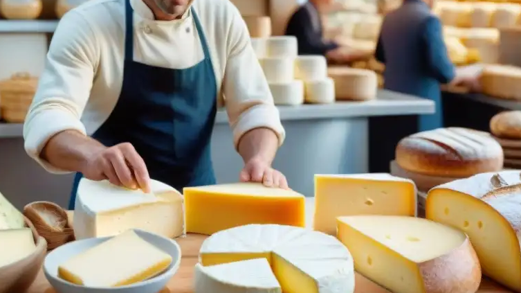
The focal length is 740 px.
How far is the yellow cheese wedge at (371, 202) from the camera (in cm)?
195.7
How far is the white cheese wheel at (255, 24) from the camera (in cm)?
496.5
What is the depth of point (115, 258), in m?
1.454
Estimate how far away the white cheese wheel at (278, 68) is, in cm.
410.5
